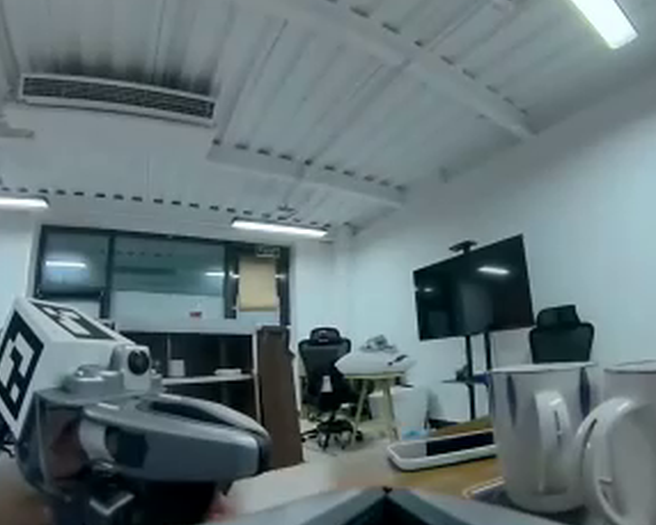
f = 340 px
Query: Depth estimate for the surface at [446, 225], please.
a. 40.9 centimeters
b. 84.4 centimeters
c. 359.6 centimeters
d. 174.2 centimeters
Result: c
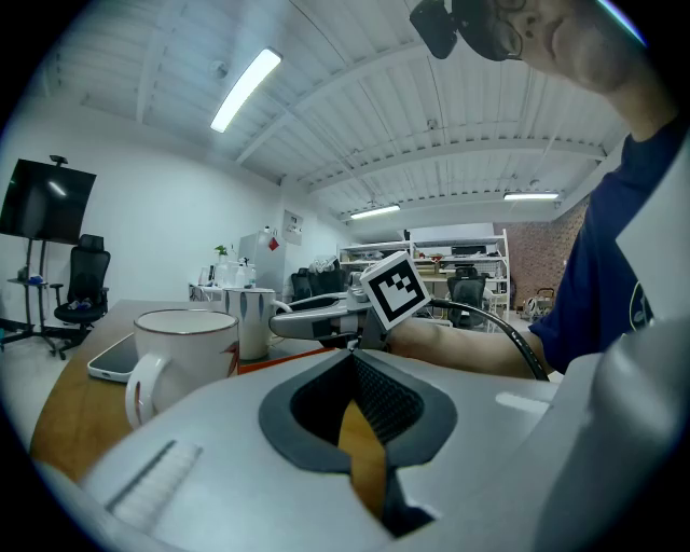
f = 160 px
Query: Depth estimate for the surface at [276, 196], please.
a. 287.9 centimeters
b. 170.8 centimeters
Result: a
